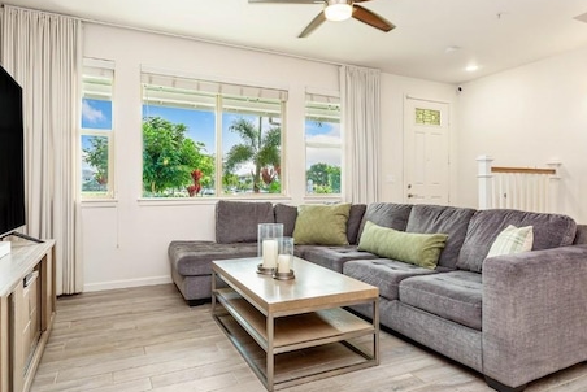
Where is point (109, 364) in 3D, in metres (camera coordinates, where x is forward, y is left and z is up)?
(2.25, 1.09, -0.99)

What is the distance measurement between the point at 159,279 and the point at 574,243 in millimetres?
3673

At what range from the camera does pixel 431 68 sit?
5333 mm

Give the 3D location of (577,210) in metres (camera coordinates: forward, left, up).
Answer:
(4.79, -3.54, -0.18)

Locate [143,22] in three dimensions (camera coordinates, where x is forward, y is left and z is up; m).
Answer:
(3.78, 1.52, 1.76)

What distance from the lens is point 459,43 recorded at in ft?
14.5

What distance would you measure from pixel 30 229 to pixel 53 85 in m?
1.36

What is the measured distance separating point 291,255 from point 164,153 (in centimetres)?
237

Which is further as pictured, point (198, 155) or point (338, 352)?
point (198, 155)

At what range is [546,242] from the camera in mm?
2392

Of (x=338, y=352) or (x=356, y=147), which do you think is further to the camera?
(x=356, y=147)

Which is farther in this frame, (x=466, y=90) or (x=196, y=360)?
(x=466, y=90)

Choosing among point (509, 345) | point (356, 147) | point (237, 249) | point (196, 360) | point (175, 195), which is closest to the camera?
point (509, 345)

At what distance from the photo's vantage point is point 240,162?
464 cm

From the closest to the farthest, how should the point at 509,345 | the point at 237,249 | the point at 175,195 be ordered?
1. the point at 509,345
2. the point at 237,249
3. the point at 175,195

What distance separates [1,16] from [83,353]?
10.1 feet

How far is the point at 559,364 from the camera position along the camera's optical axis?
2051 millimetres

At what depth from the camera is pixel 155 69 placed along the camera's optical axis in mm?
4046

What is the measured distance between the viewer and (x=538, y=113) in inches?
201

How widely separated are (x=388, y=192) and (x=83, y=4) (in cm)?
433

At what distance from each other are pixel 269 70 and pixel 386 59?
1.56m

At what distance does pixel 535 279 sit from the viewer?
6.38ft

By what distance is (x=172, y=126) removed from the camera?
424cm
